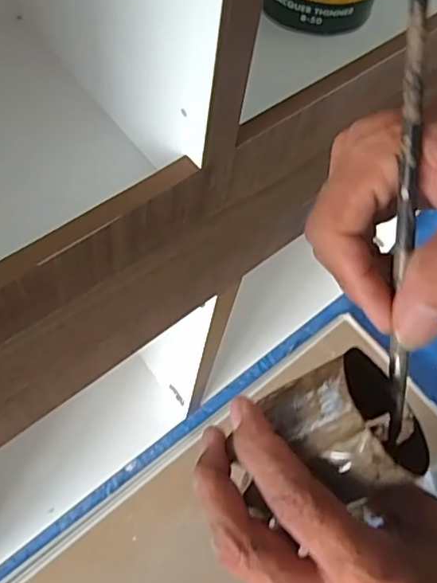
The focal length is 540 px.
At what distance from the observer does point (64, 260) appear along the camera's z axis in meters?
0.440

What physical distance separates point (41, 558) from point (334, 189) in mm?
1134

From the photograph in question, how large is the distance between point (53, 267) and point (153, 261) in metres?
0.125

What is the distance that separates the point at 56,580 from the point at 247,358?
0.596 meters

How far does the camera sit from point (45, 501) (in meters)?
1.150

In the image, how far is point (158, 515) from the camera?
1.176 metres

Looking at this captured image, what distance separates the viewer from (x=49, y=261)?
428mm

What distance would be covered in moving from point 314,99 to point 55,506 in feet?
3.204

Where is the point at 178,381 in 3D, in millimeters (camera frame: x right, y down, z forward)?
(-86, 181, 1170)

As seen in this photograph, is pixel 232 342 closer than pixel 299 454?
No

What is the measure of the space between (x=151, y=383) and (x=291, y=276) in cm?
43.4

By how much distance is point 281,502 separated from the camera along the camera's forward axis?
0.226 meters

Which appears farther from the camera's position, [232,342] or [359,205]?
[232,342]

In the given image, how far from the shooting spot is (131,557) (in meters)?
1.152

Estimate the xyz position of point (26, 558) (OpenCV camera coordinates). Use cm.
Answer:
(-37.8, 51.1, 111.8)

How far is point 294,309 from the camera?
1369 millimetres

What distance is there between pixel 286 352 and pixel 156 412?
34.4 centimetres

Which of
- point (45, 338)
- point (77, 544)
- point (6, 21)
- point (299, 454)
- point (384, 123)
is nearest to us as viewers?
point (384, 123)

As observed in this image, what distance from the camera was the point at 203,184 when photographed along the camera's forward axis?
50.1cm

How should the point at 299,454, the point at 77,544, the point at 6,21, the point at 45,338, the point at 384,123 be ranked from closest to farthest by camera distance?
the point at 384,123 < the point at 299,454 < the point at 45,338 < the point at 6,21 < the point at 77,544

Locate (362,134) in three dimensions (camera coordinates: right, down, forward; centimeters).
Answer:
(5.9, -6.6, 21.6)

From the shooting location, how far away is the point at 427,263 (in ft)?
0.698

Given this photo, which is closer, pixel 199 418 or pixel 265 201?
pixel 265 201
